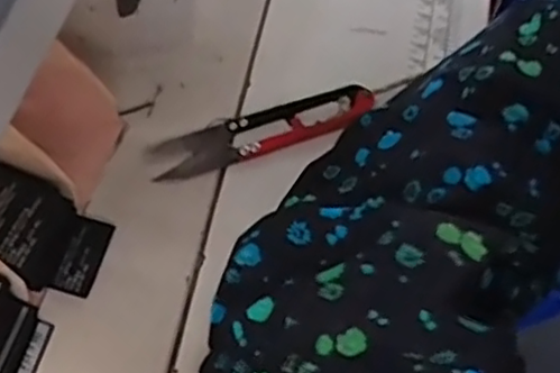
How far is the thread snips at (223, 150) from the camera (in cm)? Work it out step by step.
Endpoints: (153, 178), (373, 105)
Real span ≈ 10.6 cm
Span in pixels = sqrt((373 - 153)^2 + (178 - 105)^2) = 232 px
Focal length ≈ 760 px
Depth = focal length * real span / span in pixels = 760 * 10.6 / 232 = 34.7 cm
